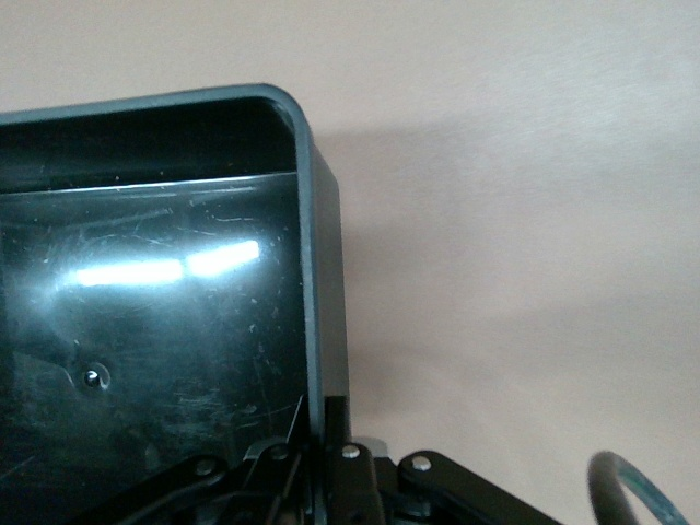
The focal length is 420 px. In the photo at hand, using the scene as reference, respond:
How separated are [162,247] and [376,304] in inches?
4.68

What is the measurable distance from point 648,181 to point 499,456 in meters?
0.169

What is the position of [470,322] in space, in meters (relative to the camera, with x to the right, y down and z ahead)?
(0.065, 0.032, 0.231)

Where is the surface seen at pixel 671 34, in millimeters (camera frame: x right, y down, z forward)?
(149, -108, 197)

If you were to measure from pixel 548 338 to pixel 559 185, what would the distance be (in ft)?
0.268

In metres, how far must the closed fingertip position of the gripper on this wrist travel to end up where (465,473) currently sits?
0.070

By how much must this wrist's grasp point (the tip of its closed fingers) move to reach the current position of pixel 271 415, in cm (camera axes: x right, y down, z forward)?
(-3.3, 2.2, 6.5)

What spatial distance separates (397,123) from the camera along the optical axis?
21.7cm

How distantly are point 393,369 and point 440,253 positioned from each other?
2.79 inches

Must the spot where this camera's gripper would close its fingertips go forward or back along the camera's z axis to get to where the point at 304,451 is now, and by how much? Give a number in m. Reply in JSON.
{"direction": "back", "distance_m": 0.039}

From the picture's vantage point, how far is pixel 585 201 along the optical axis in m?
0.214

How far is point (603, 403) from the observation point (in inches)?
9.13

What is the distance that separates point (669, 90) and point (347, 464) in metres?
0.224

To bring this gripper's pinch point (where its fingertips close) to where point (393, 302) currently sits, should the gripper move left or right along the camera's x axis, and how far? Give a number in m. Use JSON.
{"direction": "right", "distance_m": 0.033}

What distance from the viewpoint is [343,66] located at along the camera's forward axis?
0.704 ft

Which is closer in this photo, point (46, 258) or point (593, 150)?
point (593, 150)

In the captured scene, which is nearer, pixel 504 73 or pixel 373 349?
pixel 504 73

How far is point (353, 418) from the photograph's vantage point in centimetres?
24.6

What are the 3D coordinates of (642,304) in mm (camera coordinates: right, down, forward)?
(152, 21, 220)

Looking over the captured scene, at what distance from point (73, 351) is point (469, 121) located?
25.3cm

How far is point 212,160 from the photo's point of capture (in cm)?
18.1

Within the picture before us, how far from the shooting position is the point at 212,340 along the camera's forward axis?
0.752 ft

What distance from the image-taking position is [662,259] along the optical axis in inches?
8.47

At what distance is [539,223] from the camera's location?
0.218m

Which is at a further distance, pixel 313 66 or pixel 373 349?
pixel 373 349
